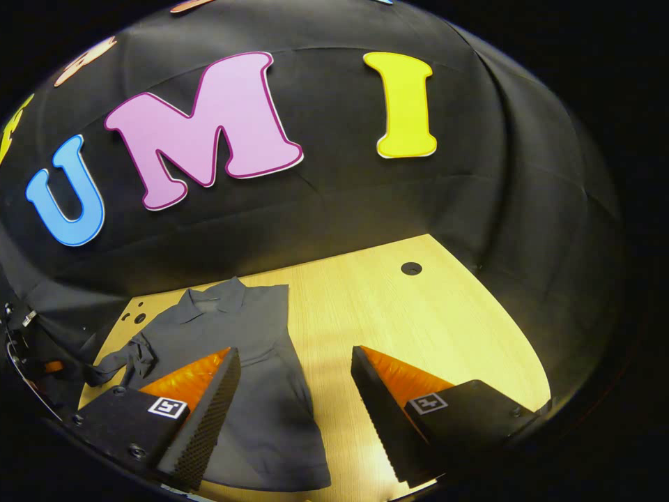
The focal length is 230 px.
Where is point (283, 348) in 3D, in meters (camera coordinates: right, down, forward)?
(-0.088, 0.210, 0.376)

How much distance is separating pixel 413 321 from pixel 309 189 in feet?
1.225

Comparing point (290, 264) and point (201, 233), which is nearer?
point (201, 233)

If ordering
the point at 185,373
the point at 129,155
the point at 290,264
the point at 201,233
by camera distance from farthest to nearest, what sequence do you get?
the point at 290,264 > the point at 201,233 > the point at 129,155 > the point at 185,373

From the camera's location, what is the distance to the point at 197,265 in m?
0.528

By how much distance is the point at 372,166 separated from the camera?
452 millimetres

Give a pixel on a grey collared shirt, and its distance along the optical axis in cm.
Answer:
[247,362], 35.2 cm

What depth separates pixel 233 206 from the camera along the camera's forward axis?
43.2 cm

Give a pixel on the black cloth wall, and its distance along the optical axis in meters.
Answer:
[333,209], 0.513 meters

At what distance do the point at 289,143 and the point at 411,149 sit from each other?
27.0 cm

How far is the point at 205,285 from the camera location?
0.592 metres

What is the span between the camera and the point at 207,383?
0.265 feet

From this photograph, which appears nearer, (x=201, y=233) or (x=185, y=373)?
(x=185, y=373)

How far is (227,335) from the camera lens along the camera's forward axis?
42.4 centimetres

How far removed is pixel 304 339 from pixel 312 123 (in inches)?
18.52

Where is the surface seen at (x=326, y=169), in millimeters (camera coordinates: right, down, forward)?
(-11, -189, 430)

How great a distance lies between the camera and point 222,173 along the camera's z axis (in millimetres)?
369

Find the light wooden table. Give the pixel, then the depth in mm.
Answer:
(424, 314), 420 mm

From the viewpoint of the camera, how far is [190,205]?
39.3 cm

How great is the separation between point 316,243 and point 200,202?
1.021 ft
